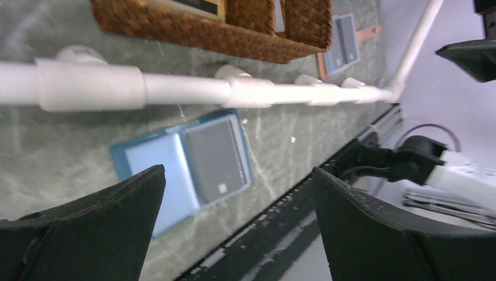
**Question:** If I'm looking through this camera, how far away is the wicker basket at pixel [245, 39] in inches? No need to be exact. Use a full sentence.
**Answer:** In camera coordinates, the wicker basket at pixel [245, 39] has a depth of 10 in.

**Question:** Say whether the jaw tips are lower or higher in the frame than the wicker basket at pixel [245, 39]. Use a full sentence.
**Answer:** The jaw tips are lower in the frame.

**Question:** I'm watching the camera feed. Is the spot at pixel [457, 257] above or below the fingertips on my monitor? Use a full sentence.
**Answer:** The spot at pixel [457, 257] appears below the fingertips in the photo.

